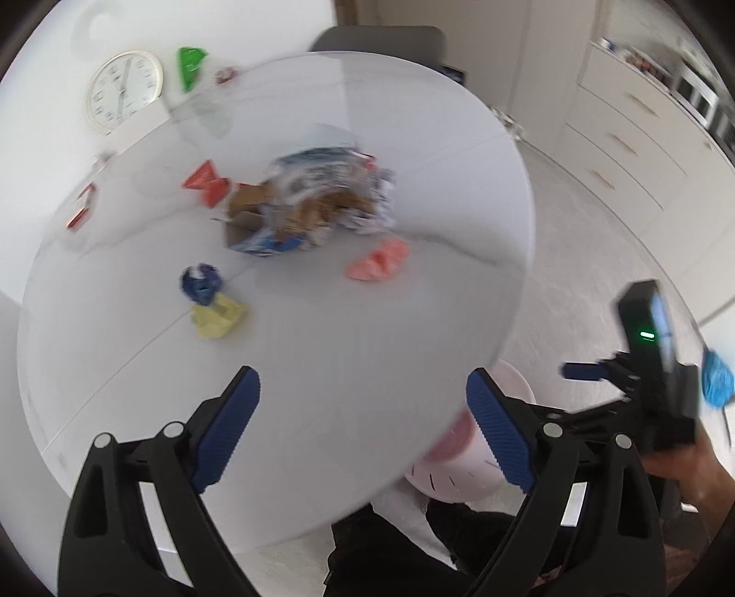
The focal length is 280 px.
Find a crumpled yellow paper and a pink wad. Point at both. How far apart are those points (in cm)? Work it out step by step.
Crumpled yellow paper: at (218, 319), depth ≈ 23.6 cm
Pink wad: at (379, 264), depth ≈ 24.9 cm
Difference in the image plane ≈ 15.5 cm
Depth difference = 24.9 - 23.6 = 1.3 cm
Straight-line distance = sqrt(difference in the image plane^2 + depth difference^2) = sqrt(15.5^2 + 1.3^2) = 15.6 cm
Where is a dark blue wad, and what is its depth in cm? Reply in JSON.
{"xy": [202, 283], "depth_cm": 24.0}
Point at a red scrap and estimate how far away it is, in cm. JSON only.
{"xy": [207, 182], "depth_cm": 32.3}
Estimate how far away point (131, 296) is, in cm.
27.7
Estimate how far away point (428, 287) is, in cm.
25.6
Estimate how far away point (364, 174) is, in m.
0.237
